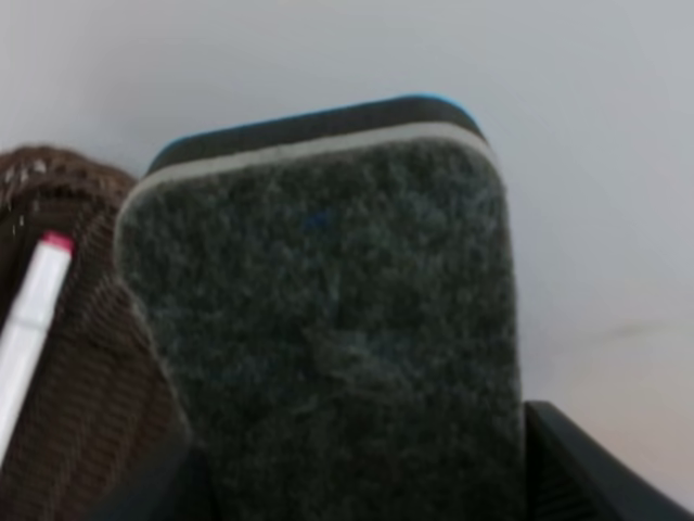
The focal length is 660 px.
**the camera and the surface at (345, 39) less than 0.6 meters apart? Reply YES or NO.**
YES.

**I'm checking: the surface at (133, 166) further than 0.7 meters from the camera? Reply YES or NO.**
NO.

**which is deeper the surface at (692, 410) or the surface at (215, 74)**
surface at (692, 410)

